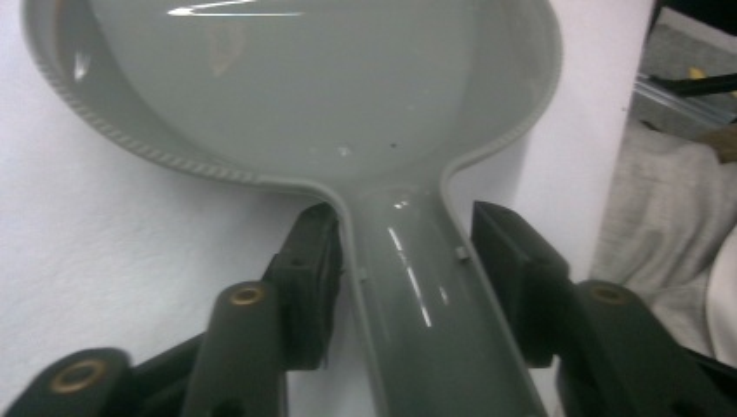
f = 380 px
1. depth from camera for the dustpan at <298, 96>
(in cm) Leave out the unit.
14.8
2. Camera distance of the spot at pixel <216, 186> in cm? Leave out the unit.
13.1
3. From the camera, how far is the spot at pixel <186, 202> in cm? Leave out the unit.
12.9
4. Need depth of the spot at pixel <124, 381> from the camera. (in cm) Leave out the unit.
5.4
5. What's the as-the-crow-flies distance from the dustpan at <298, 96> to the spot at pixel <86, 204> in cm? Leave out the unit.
8.2
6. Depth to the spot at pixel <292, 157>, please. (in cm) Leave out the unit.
13.4
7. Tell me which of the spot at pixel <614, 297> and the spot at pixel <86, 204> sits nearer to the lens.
spot at pixel <614, 297>
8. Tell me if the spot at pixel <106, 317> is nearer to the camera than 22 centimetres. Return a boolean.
true
